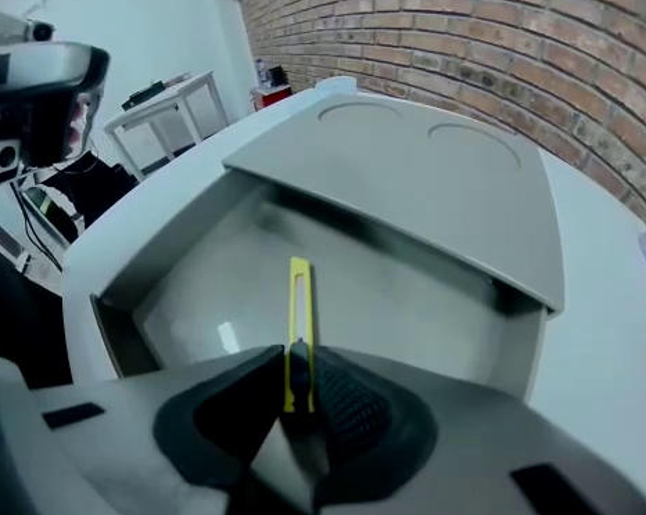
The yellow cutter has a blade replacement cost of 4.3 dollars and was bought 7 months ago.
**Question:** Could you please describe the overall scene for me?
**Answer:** A gripper with dark fingers holds a yellow cutter over an open grey container on a white table. A brick wall runs along the back, and a smaller white table stands against a pale wall to the left. Some dark equipment and cables are visible at the left edge.

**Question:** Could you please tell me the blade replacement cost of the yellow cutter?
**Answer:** 4.3 dollars

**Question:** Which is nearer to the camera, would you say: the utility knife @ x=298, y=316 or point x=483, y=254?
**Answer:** Point x=483, y=254.

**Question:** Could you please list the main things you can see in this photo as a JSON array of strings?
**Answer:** ["yellow utility knife", "black gripper fingers", "grey open container with a partial cover", "white table", "small white side table", "brick wall", "red box", "black cables"]

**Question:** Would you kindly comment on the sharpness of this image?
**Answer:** The image is somewhat soft, with little fine detail in the background.

